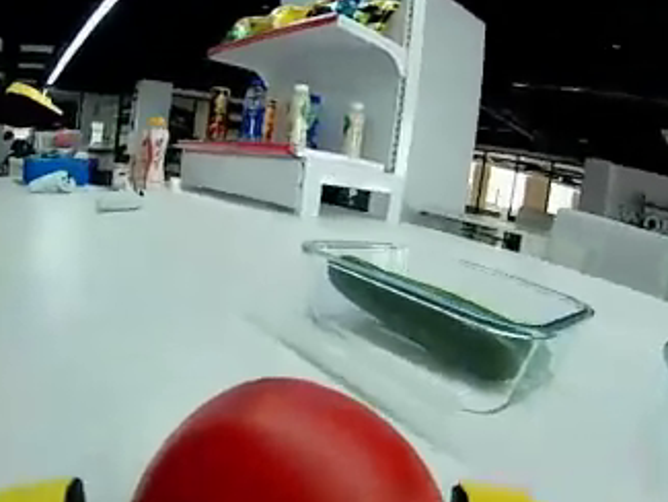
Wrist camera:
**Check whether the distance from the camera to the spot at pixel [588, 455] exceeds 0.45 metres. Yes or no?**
No.

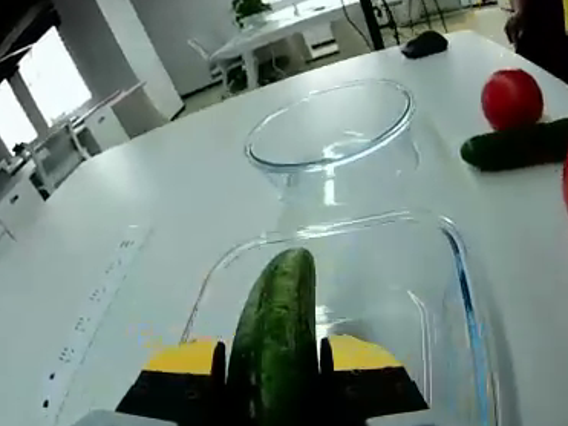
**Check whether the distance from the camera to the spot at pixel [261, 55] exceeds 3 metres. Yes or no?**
No.

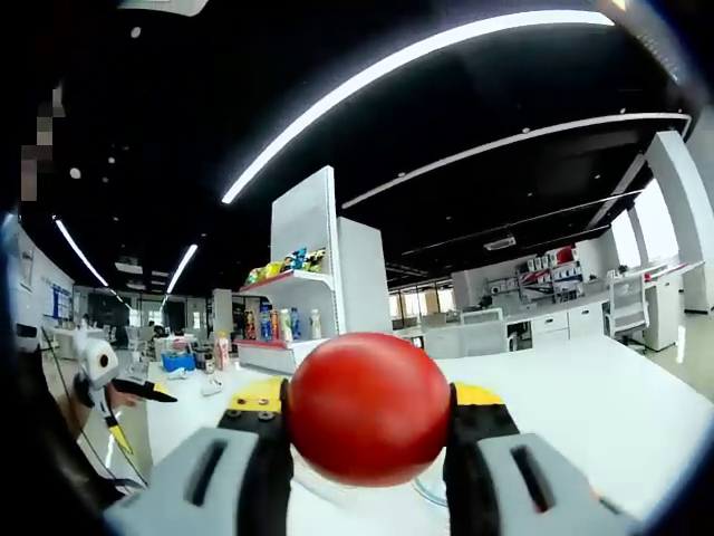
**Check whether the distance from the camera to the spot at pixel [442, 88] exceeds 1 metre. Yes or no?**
Yes.

